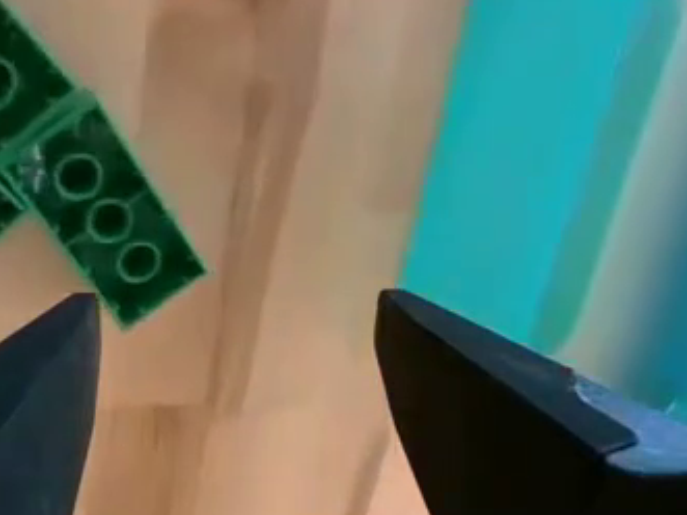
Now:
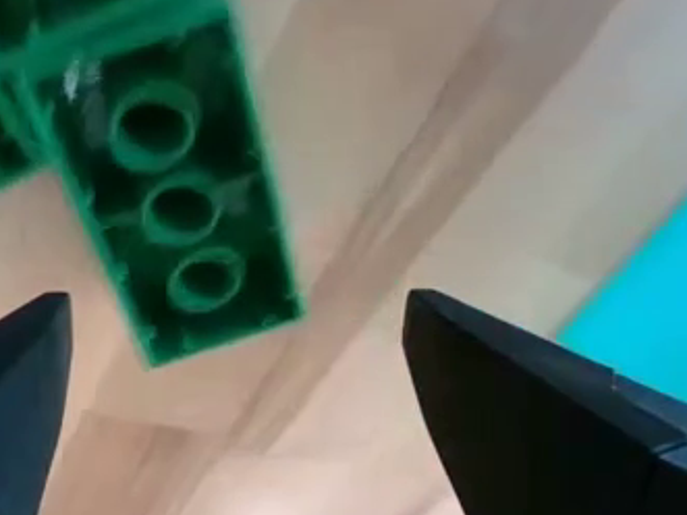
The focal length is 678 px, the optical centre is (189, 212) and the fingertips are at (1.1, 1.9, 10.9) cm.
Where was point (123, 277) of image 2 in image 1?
[88, 273]
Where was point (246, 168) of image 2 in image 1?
[140, 177]
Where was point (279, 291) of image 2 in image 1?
[184, 256]
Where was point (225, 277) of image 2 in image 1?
[149, 255]
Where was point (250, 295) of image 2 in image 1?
[168, 264]
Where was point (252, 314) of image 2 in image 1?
[174, 278]
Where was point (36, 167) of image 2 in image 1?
[22, 214]
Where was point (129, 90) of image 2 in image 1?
[58, 161]
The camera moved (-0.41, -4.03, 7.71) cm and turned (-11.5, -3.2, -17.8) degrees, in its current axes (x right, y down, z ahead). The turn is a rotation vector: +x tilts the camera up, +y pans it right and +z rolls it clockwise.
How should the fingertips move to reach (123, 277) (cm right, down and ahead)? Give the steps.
In image 1: (88, 273)
Lens distortion: small
Without the rotation = (88, 273) rotated by (11.5, 3.2, 17.8) degrees = (133, 111)
Shift in y = 111 - 277 = -166 px
Pixels from centre = 111 - 212 = -101 px
Depth = (focal length * move down - pixels from centre * move ahead) / shift = (678 * (-4.03) - (-101) * 7.71) / (-166) = (-2732.34 - (-778.71)) / (-166) = -1953.63 / (-166) = 11.8 cm
Right of the camera = (x - centre x) * depth / focal length = (123 - 189) * 11.8 / 678 = -1.1 cm
Down from the camera = (y - centre y) * depth / focal length = (277 - 212) * 11.8 / 678 = 1.1 cm
From the fingertips = (right, down, depth) - fingertips = (-1.1, 1.1, 11.8) - (1.1, 1.9, 10.9) = (-2.2, -0.8, 0.9) cm
Would the fingertips close on that exact spot? maybe
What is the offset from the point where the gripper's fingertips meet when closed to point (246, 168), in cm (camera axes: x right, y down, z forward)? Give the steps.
In image 1: (140, 177)
Lens distortion: small
Without the rotation = (140, 177) rotated by (11.5, 3.2, 17.8) degrees = (211, 32)
Shift in y = 32 - 168 = -136 px
Pixels from centre = 32 - 212 = -180 px
Depth = (focal length * move down - pixels from centre * move ahead) / shift = (678 * (-4.03) - (-180) * 7.71) / (-136) = (-2732.34 - (-1387.8)) / (-136) = -1344.54 / (-136) = 9.9 cm
Right of the camera = (x - centre x) * depth / focal length = (246 - 189) * 9.9 / 678 = 0.8 cm
Down from the camera = (y - centre y) * depth / focal length = (168 - 212) * 9.9 / 678 = -0.6 cm
From the fingertips = (right, down, depth) - fingertips = (0.8, -0.6, 9.9) - (1.1, 1.9, 10.9) = (-0.3, -2.5, -1.0) cm
Would the fingertips close on that exact spot? no
